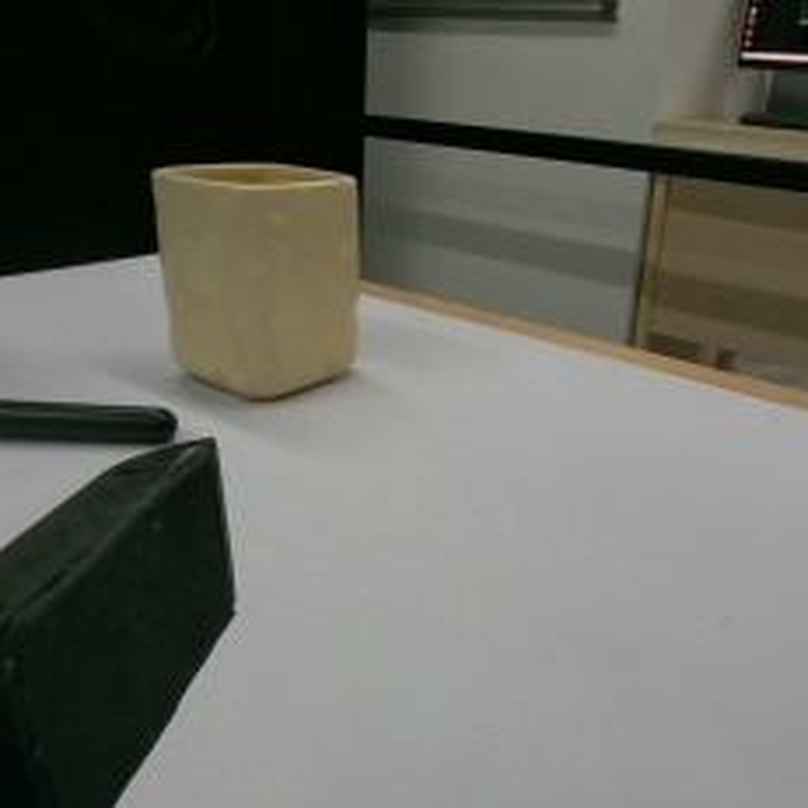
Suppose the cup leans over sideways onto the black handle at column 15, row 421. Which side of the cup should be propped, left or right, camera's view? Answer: Left
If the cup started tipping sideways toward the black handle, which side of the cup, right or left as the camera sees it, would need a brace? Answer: Left
